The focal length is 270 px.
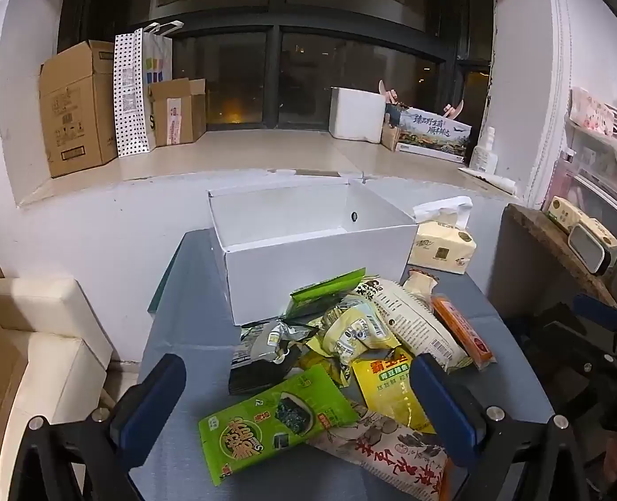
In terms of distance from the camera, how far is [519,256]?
76.3 centimetres

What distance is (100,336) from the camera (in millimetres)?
665

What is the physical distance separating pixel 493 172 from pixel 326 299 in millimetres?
822

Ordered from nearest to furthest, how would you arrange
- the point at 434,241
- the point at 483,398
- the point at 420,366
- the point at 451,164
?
the point at 420,366 → the point at 483,398 → the point at 434,241 → the point at 451,164

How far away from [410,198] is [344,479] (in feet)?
1.85

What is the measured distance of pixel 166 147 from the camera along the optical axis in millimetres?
709

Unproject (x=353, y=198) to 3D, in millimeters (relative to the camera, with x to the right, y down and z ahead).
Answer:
(92, -107, 549)

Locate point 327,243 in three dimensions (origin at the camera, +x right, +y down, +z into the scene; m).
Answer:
(0.023, -0.008, 0.338)

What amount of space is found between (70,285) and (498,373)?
0.98 metres

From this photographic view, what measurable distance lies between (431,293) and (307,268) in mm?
244

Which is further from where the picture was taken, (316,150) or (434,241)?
(316,150)

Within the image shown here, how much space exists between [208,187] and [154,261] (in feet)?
0.78

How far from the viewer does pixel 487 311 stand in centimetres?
41.3

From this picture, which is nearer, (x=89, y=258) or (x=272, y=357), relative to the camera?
(x=272, y=357)

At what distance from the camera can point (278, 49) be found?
0.80m

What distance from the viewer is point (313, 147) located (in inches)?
28.42

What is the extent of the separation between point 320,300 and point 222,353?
0.473ft

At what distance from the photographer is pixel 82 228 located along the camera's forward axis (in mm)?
496

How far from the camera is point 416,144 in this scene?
82.7 centimetres

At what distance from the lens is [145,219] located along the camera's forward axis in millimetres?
524

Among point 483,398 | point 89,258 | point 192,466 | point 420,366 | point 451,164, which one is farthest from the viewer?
point 451,164

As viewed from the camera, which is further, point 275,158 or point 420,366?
point 275,158

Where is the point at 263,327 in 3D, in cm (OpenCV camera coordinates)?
(-5.4, 9.2, 31.2)
